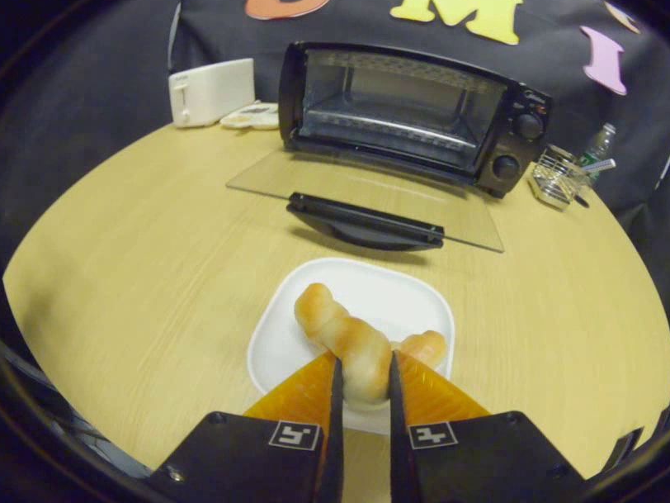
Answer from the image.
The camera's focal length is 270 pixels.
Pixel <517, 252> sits 10.1 inches from the camera.
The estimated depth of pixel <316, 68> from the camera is 11.8 inches.
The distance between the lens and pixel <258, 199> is 11.4 inches.
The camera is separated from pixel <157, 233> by 9.5 inches.
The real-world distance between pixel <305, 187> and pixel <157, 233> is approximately 7.4 inches.
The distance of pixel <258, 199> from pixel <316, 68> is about 9.5 inches.
